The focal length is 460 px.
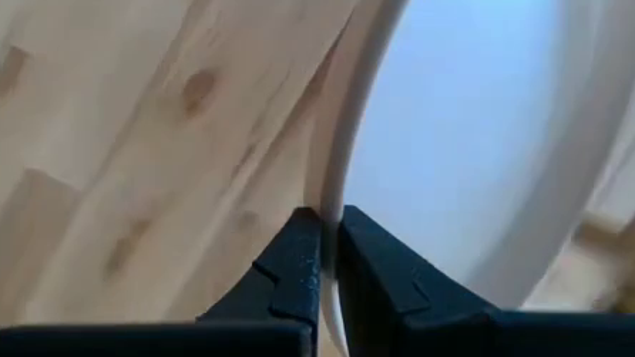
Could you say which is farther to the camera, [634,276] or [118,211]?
[118,211]

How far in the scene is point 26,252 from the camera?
29.5 cm

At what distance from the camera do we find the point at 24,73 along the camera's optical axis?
26.9 centimetres

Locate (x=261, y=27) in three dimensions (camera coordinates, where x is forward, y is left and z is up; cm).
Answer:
(31.5, 4.0, 10.6)

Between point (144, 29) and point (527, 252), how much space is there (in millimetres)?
253

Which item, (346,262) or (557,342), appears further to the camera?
(346,262)

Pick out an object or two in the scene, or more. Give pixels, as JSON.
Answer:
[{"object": "beige plate", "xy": [489, 91]}]

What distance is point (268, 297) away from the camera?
6.5cm

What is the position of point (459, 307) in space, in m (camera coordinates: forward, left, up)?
(0.065, -0.019, -0.017)

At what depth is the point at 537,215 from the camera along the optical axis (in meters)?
0.20

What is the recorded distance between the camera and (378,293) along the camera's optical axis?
0.07m

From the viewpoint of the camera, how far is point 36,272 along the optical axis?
30.0 cm

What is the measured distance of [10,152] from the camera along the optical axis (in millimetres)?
277

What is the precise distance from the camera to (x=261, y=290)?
6.7 centimetres

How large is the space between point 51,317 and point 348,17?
11.77 inches

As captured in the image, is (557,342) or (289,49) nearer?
(557,342)

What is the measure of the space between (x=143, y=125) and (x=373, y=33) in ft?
0.81

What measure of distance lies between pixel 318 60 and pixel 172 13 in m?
0.11
